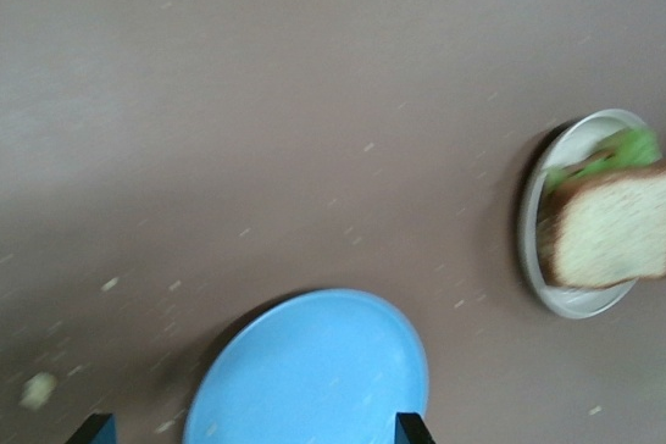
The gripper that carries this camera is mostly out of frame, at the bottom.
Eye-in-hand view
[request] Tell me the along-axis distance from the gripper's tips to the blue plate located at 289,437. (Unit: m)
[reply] About 0.187 metres
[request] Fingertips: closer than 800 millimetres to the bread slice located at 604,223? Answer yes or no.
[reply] Yes
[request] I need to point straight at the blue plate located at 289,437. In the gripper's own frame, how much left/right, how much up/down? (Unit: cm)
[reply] 1.2 centimetres to the right / 10.2 centimetres down
